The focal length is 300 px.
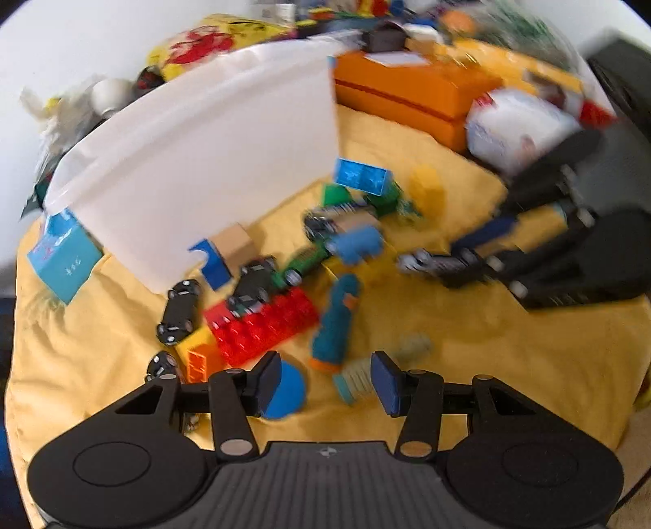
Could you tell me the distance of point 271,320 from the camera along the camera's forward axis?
19.9 centimetres

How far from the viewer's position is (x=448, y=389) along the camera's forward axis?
0.088 meters

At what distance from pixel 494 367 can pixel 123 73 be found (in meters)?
0.815

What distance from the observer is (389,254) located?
0.215 metres

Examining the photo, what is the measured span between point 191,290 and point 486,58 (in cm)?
48.3

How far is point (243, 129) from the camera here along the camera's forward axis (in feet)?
0.671

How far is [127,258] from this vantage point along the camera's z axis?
0.674 ft

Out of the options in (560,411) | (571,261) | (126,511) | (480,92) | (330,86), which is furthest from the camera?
(480,92)

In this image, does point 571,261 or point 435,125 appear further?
point 435,125

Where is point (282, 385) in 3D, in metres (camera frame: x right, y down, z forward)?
(-0.027, 0.060, 0.182)

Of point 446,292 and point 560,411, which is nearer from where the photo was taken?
point 560,411

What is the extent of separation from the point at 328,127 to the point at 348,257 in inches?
5.81

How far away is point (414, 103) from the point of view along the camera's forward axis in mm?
328

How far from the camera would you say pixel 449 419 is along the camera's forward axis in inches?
6.25

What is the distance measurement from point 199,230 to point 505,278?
0.753 ft

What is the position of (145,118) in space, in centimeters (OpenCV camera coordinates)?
(-20.2, -19.1, 25.5)

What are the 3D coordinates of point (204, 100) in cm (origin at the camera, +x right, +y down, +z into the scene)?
(-8.0, -12.4, 16.0)

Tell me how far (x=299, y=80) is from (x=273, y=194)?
4.30 inches

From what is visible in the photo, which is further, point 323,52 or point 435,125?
point 435,125

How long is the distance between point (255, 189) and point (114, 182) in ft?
0.413

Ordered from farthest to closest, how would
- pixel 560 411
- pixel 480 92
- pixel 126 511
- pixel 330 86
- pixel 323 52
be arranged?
pixel 480 92 > pixel 330 86 > pixel 323 52 > pixel 560 411 > pixel 126 511

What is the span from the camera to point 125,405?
68 millimetres

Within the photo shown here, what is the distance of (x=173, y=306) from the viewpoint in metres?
0.224
